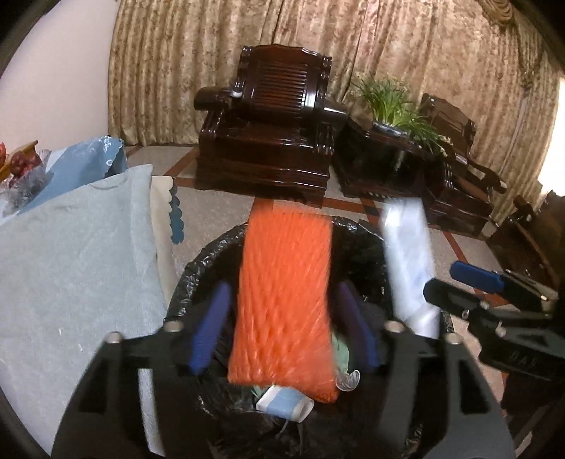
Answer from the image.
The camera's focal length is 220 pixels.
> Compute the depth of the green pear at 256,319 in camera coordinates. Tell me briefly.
There isn't a green pear in this view.
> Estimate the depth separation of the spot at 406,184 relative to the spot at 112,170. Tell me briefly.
About 81 cm further away.
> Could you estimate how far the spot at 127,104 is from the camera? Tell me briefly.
About 151 cm from the camera.
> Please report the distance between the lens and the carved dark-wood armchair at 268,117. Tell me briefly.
148 cm.
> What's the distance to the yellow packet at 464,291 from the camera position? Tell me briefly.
This image doesn't seem to have a yellow packet in it.
